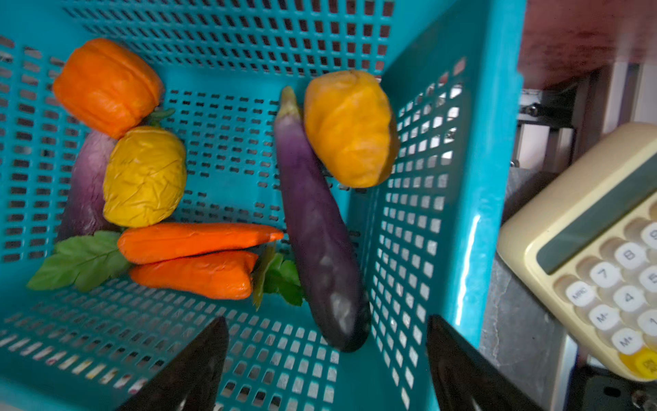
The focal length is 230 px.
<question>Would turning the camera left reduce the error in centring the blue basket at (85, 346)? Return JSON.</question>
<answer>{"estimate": "yes"}</answer>
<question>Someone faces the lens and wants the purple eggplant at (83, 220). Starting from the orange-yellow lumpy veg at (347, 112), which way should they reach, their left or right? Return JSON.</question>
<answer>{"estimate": "right"}</answer>
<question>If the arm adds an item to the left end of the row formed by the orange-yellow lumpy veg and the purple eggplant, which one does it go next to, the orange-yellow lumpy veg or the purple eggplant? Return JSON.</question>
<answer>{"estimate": "the purple eggplant"}</answer>
